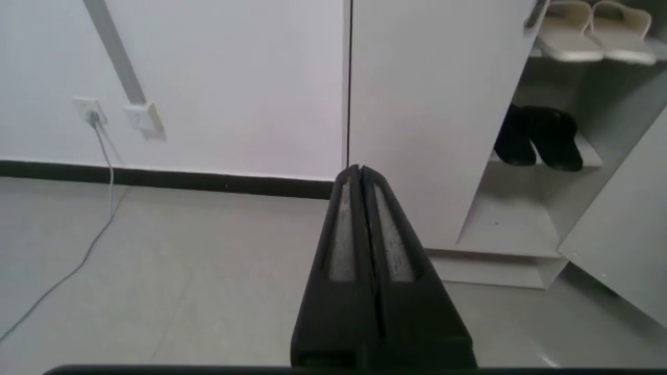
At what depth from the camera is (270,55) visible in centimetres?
74.3

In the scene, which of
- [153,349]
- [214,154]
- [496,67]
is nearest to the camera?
[496,67]

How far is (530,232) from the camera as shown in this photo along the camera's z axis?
29.87 inches

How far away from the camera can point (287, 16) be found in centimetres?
68.5

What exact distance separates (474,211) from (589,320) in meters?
0.34

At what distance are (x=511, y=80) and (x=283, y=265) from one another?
2.088ft

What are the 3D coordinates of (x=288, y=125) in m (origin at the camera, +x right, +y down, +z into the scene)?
(-0.112, -0.168, 0.862)

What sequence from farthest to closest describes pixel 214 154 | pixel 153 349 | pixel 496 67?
pixel 214 154, pixel 153 349, pixel 496 67

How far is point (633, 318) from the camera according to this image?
0.76 m

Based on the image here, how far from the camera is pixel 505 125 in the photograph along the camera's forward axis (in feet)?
2.22

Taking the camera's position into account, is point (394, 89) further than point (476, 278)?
No

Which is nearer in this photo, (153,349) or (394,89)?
(394,89)

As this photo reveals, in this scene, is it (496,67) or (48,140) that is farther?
(48,140)

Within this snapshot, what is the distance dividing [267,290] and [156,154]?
51.1 cm

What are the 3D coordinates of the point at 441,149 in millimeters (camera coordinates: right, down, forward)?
(178, -70, 559)

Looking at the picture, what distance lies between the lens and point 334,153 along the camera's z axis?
0.90 metres

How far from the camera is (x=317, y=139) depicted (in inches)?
34.77

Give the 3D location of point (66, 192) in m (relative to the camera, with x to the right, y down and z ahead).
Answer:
(-0.821, 0.000, 1.045)

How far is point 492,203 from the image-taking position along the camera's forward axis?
0.82 metres

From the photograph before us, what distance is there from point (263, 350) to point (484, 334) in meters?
0.48

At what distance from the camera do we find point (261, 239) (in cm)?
92.0

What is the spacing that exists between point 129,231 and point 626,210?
112.2 centimetres

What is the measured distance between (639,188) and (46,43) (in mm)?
1219
